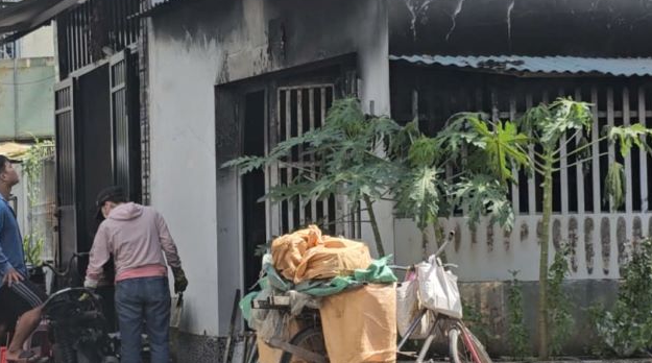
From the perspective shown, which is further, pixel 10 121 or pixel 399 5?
pixel 10 121

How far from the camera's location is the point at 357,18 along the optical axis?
34.0 ft

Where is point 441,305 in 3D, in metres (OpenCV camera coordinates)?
(0.75, 0.80, 8.75)

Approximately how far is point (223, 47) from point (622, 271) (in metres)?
4.23

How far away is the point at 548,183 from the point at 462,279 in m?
1.03

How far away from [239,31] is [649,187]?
3.80 m

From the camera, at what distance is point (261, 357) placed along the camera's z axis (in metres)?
8.76

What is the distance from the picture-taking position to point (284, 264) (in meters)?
8.57

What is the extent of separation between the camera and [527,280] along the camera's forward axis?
10.2m

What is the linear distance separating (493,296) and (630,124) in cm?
171

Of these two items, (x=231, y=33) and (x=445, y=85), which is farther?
(x=231, y=33)

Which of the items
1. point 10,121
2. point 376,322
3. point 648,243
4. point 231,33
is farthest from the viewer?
point 10,121

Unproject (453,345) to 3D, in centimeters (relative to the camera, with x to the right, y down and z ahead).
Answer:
(83, 107, 884)

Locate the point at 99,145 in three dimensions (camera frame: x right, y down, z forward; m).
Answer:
(-2.75, -0.44, 16.36)

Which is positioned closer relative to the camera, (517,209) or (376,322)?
(376,322)

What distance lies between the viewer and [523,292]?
33.2 feet

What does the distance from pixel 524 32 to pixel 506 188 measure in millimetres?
1670

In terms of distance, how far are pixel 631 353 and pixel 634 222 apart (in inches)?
43.0

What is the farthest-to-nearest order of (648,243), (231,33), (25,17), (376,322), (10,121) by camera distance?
(10,121)
(25,17)
(231,33)
(648,243)
(376,322)

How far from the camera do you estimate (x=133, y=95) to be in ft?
46.7

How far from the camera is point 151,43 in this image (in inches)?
535

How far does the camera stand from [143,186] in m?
14.0

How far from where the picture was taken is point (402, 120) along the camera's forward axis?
399 inches
